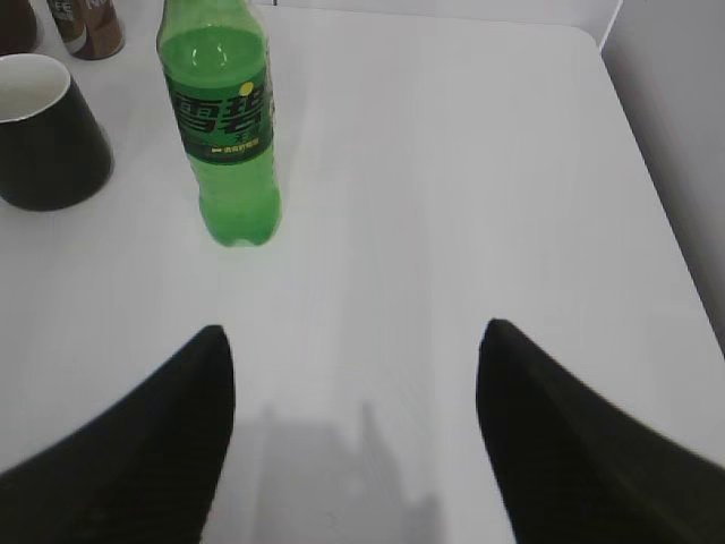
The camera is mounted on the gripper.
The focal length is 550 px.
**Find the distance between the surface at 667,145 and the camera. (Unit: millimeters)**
527 millimeters

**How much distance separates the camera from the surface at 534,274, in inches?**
16.2 inches

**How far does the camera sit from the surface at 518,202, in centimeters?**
45.7 centimeters

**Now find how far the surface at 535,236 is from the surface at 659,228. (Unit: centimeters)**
10.1 centimeters

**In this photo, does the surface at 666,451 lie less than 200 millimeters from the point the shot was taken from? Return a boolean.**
true

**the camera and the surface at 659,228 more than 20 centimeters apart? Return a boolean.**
true

